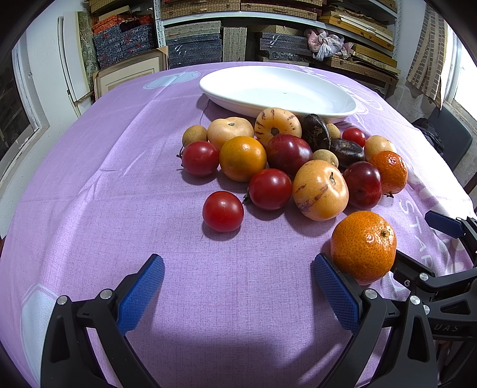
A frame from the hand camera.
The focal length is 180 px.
the cherry tomato seen at (222, 210), width
Roughly 2.6cm.
ok so the white plate seen at (246, 90) and the small red tomato seen at (270, 186), which one is further away from the camera in this shot
The white plate.
How wide is the small red tomato seen at (270, 186) from the gripper's point of view?
Roughly 3.1cm.
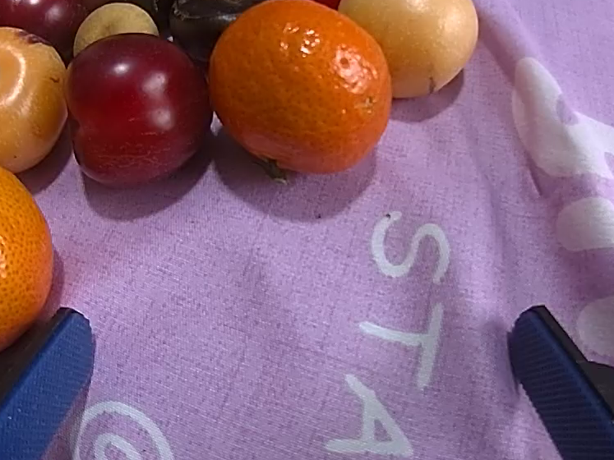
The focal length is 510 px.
the tangerine seen at (297, 75), width
Roughly 4.5cm.
ok so the pale yellow round fruit seen at (415, 9) and the tangerine seen at (297, 75), which one is further away from the camera in this shot
The pale yellow round fruit.
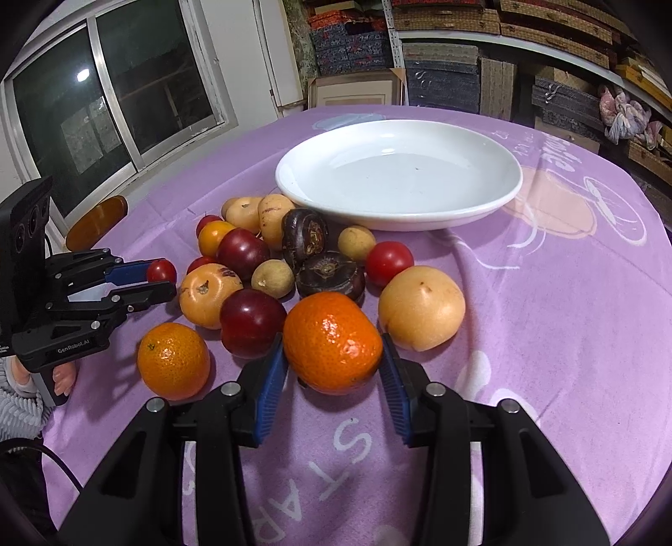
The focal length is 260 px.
ok so the pale yellow round fruit seen at (421, 305) and the white plate seen at (390, 175), which one is further away from the camera in this shot
The white plate.
